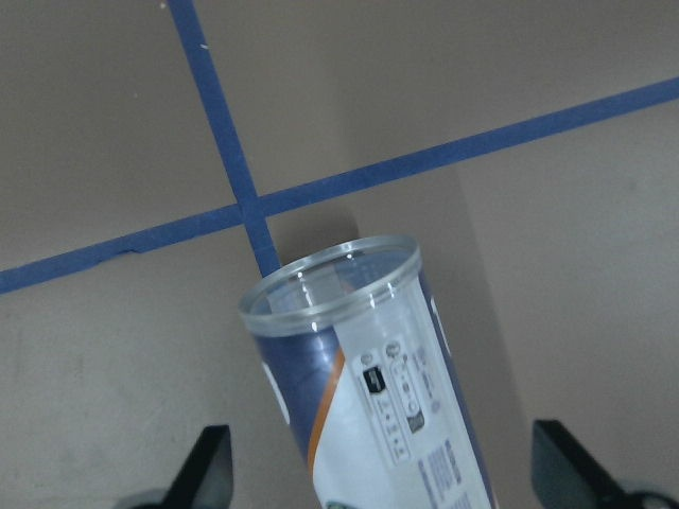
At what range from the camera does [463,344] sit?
25.4cm

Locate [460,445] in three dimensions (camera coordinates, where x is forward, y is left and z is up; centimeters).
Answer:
(19.3, -4.7, -7.4)

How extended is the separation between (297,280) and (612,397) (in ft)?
0.61

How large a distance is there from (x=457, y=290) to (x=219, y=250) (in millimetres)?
119

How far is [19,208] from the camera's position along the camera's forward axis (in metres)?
0.22

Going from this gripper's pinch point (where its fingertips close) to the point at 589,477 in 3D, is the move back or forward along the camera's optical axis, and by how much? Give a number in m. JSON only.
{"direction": "back", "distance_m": 0.048}

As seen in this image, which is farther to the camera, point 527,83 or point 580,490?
point 527,83

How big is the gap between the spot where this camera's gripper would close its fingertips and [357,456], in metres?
0.03

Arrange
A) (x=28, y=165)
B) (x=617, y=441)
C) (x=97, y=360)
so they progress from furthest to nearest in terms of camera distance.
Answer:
(x=617, y=441)
(x=97, y=360)
(x=28, y=165)

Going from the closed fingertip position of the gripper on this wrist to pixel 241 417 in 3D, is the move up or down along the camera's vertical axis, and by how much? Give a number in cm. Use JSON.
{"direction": "down", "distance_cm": 2.4}

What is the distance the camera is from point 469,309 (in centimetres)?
25.1

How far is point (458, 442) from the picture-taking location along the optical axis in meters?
0.19

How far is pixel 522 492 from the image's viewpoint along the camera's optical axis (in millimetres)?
277

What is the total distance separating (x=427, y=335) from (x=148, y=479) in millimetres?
173

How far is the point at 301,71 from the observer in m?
0.22

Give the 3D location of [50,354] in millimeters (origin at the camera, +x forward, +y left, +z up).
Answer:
(235, 139, -47)

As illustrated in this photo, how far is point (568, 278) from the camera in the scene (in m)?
0.25

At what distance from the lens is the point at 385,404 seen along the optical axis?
176 mm

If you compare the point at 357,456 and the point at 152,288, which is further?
the point at 152,288

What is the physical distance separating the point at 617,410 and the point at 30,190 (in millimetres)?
318

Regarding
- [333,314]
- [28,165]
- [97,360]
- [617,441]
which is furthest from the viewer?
[617,441]

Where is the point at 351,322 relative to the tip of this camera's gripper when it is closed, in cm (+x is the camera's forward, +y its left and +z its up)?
(0.8, 0.9, 3.5)

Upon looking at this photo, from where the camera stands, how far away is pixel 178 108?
21.8cm

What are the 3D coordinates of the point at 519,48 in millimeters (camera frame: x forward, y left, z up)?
(227, -82, 96)

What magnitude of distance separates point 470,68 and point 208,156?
0.13 m

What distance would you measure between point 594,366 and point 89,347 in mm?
259

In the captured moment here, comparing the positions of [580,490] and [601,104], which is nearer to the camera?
[580,490]
